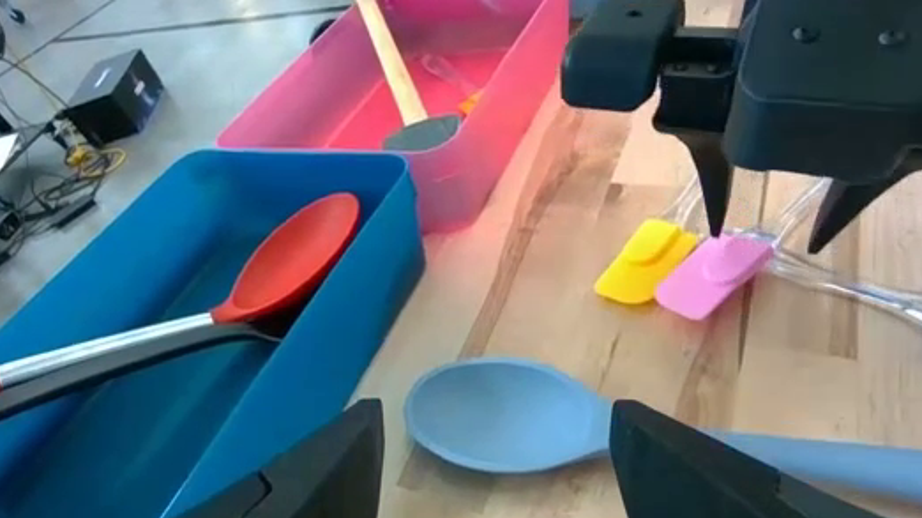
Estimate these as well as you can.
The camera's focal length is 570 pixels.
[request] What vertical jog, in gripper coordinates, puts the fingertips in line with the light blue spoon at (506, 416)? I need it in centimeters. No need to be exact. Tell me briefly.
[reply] It's 7 cm down in the gripper's frame.
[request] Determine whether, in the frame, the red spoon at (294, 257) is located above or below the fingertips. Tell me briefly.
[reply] In the frame, the red spoon at (294, 257) is above the fingertips.
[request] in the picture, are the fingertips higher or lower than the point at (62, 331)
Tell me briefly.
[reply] In the picture, the fingertips appear lower than the point at (62, 331).
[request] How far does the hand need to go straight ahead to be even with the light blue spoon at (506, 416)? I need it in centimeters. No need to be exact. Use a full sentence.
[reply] Measured along the approach axis, the fingertips are short of the light blue spoon at (506, 416) by 13 cm.
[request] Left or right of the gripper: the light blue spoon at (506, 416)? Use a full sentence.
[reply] To grasp the light blue spoon at (506, 416), the jaws have to slide right.
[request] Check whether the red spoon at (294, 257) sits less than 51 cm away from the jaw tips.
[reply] Yes.
